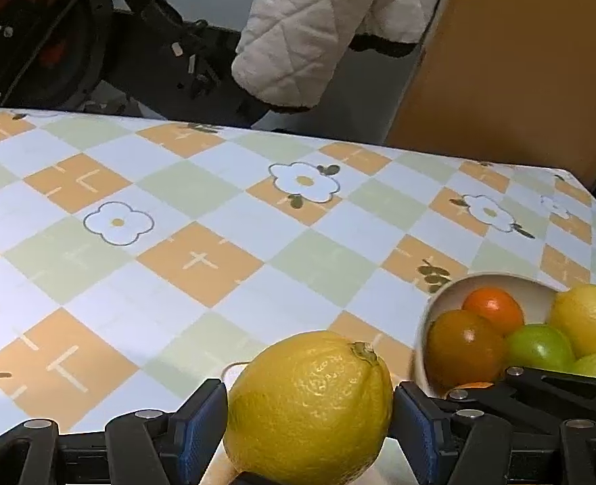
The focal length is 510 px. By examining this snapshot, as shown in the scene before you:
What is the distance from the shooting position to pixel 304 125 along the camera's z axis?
123.9 centimetres

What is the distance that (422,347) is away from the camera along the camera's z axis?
0.25 metres

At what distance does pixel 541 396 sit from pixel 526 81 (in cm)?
55.8

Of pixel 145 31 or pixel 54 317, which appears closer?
pixel 54 317

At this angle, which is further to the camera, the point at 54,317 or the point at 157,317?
the point at 157,317

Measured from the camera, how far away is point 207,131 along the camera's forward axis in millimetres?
421

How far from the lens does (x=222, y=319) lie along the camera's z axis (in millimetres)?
263

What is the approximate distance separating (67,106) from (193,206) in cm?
97.8

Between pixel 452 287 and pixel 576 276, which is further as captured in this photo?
pixel 576 276

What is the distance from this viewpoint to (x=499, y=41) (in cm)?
58.0

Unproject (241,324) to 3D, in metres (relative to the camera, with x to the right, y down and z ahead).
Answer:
(-0.030, 0.043, 0.265)

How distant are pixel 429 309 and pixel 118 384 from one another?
16.8cm

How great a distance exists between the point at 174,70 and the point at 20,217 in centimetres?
81.4

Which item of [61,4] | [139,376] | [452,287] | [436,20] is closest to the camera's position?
[139,376]

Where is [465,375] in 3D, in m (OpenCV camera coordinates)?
(0.084, 0.066, 0.236)

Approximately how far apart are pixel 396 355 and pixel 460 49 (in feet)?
1.57

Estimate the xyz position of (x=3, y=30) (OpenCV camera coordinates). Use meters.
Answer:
(-0.710, -0.523, 0.996)

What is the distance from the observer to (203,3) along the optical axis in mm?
1187

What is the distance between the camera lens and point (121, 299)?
25.3 cm

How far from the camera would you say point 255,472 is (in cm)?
14.1

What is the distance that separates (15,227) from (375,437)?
24.0 centimetres

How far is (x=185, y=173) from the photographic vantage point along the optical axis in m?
0.36

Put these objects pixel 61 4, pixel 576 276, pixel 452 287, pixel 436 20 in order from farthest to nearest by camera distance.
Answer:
1. pixel 61 4
2. pixel 436 20
3. pixel 576 276
4. pixel 452 287
